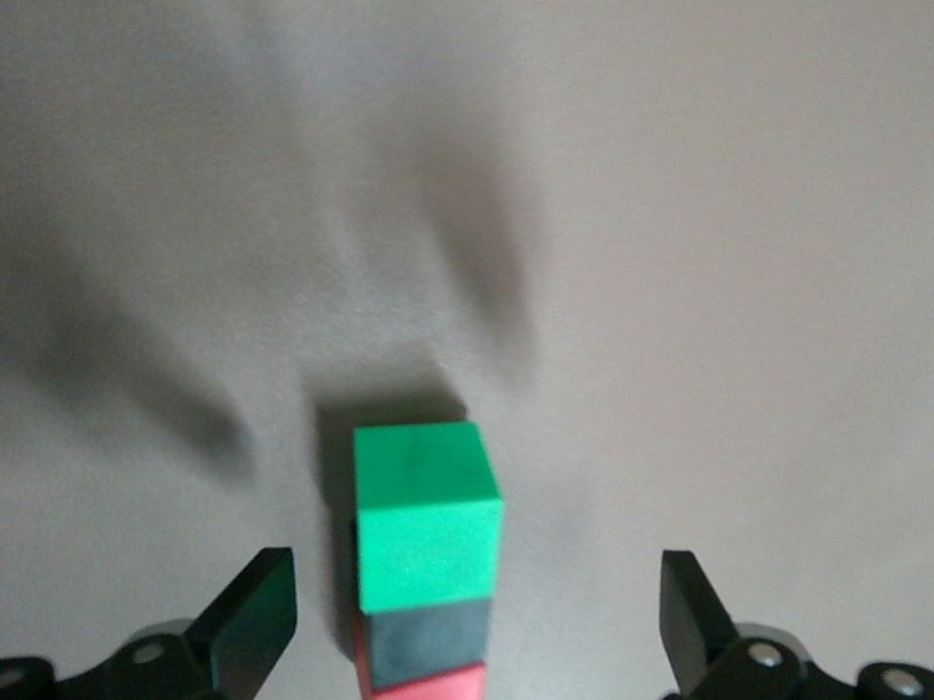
Give the horizontal offset in the image from the fingertips to the green cube. [centimetres]
=> left: 1.0 centimetres
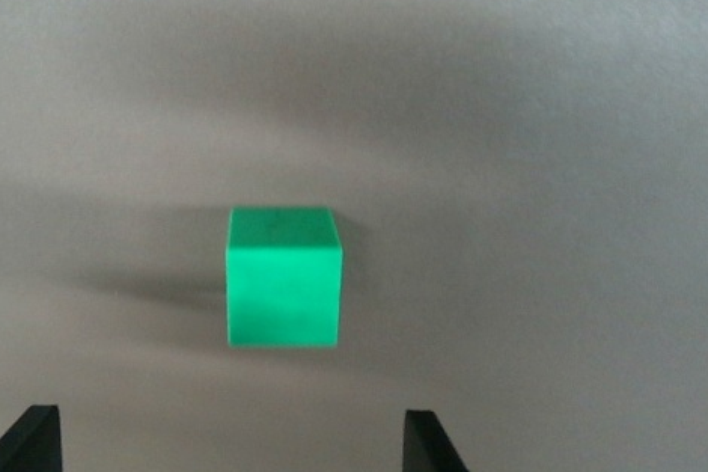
Give the horizontal offset in the image from the fingertips to the green cube. [centimetres]
=> right: 1.4 centimetres
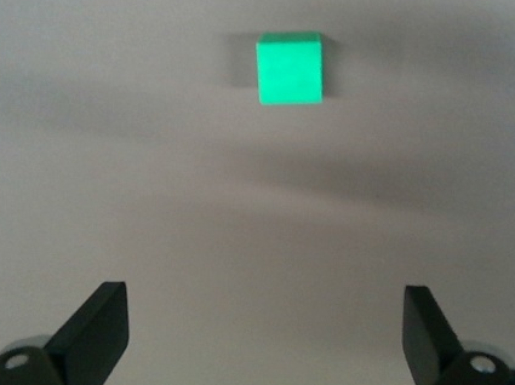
Give the horizontal offset in the image from the fingertips to the green cube. [centimetres]
=> right: 0.6 centimetres
